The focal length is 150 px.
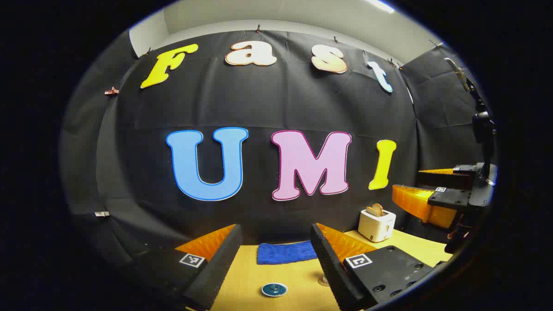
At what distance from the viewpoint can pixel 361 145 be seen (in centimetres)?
57.5

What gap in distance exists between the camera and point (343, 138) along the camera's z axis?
0.557 m

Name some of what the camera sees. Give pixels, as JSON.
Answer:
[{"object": "table", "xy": [301, 275]}]

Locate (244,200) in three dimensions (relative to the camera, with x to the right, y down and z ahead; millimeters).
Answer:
(-124, 196, 524)

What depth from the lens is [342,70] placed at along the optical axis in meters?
0.580

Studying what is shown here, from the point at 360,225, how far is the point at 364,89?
0.813 m

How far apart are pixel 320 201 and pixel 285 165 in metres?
0.241

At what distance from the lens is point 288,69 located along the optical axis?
549 millimetres

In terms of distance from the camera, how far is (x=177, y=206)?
0.483 meters

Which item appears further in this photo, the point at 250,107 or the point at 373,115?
the point at 373,115

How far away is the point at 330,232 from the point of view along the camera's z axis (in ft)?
0.381

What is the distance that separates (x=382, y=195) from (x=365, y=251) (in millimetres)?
757

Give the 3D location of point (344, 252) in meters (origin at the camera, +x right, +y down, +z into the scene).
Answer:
(0.051, 0.081, 0.076)

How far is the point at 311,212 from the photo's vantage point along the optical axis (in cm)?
57.2

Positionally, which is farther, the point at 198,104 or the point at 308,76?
the point at 308,76

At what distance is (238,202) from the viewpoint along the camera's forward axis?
52.2cm

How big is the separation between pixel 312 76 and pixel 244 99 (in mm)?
339

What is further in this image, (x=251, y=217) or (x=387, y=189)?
(x=387, y=189)
